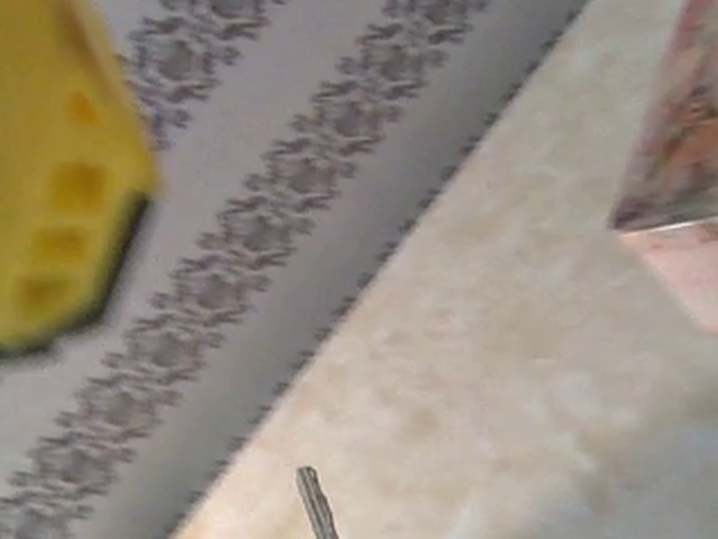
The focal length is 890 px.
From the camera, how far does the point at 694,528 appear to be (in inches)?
14.58

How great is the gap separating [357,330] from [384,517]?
0.602 ft

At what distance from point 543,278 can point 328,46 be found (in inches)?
11.30

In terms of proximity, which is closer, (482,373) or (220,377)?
(482,373)

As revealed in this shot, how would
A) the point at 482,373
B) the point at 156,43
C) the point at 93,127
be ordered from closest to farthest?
the point at 93,127
the point at 482,373
the point at 156,43

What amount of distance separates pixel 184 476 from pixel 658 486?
456mm

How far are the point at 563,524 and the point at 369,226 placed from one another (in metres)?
0.395

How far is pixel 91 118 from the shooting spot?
13.6 centimetres

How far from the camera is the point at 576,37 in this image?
0.707 meters

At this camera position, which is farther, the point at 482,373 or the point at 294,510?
the point at 294,510

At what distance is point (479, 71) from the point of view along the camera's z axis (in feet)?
2.577

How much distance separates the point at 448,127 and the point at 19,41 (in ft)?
2.182

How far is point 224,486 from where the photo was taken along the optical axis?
2.174 feet

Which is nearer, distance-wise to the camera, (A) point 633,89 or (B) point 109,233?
(B) point 109,233

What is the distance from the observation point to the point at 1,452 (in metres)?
0.678

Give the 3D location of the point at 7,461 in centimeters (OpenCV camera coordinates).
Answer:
(-27.3, 14.9, 68.1)

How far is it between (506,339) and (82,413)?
1.165 ft

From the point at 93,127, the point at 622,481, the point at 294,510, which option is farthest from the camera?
the point at 294,510

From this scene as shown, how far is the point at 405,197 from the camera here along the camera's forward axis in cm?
77.9

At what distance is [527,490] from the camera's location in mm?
450

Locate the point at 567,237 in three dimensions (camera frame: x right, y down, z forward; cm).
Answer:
(13.0, -1.9, 55.8)

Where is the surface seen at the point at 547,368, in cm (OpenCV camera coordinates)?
(10.6, 5.6, 49.8)

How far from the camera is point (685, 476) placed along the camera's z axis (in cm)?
39.0
